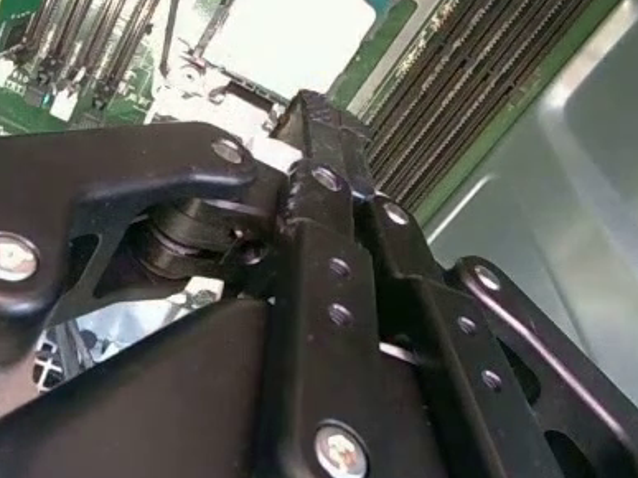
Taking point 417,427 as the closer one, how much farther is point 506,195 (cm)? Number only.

15.5

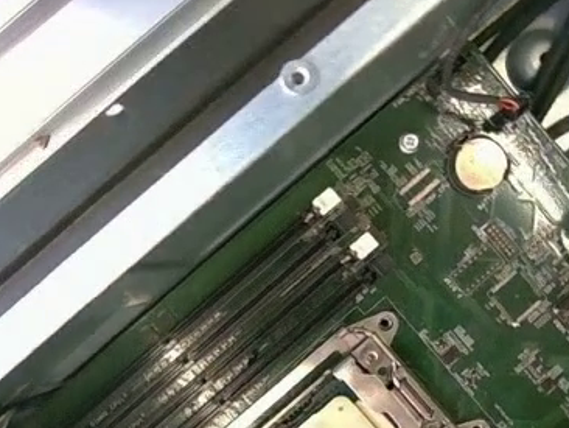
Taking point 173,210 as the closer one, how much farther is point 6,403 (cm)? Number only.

13.1

